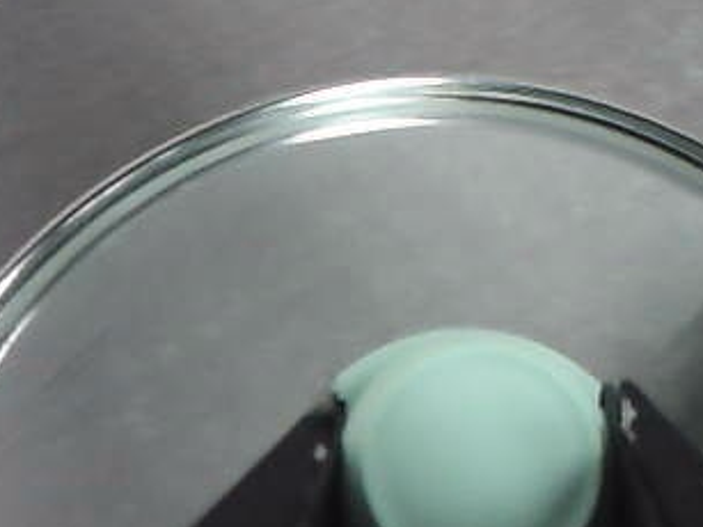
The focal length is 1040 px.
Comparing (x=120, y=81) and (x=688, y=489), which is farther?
(x=120, y=81)

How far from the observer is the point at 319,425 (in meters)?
0.113

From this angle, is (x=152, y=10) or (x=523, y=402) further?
(x=152, y=10)

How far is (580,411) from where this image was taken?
109 millimetres

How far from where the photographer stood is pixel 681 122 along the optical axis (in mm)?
480

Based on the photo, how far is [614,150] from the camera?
17.3cm

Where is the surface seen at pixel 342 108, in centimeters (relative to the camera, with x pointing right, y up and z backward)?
(-0.2, 2.6, -17.4)

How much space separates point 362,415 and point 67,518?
71mm

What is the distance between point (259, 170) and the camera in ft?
0.578

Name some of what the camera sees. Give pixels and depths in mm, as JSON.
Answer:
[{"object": "lid knob", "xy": [475, 457], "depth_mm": 107}]

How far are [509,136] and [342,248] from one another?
0.036 m

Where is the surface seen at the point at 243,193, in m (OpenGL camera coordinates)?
(-0.018, 0.012, -0.177)

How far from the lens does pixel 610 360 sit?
14.92 inches

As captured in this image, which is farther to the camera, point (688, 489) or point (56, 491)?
point (56, 491)

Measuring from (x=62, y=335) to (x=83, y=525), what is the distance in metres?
0.028

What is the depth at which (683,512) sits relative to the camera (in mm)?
90

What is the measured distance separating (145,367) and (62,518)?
25mm

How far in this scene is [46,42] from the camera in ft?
1.670
